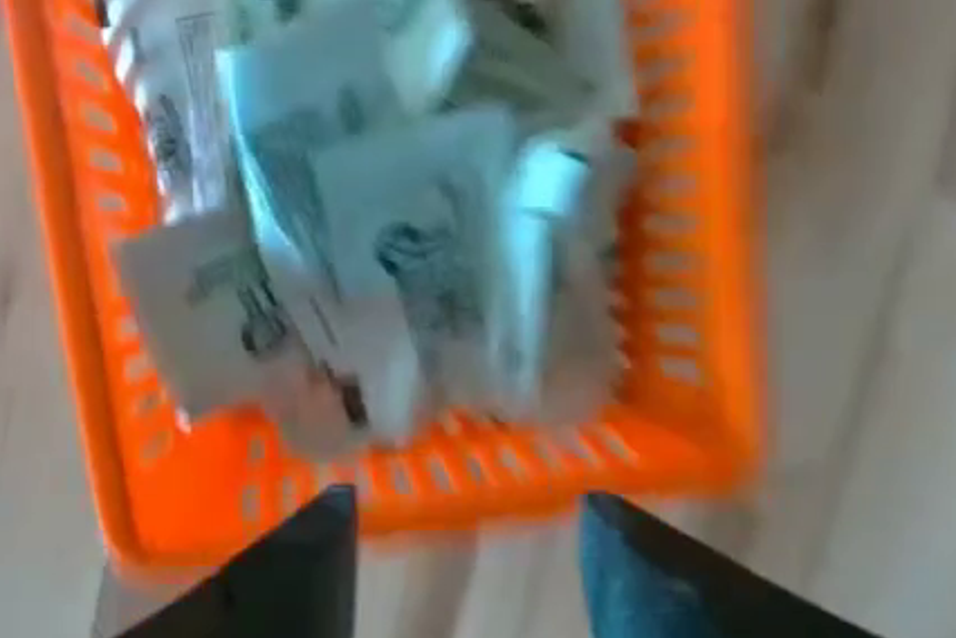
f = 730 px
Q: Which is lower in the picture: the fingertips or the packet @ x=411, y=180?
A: In the picture, the fingertips appear lower than the packet @ x=411, y=180.
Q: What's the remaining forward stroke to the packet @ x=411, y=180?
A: The packet @ x=411, y=180: 34 millimeters.
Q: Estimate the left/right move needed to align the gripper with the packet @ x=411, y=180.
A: I'd say 11 millimeters left.
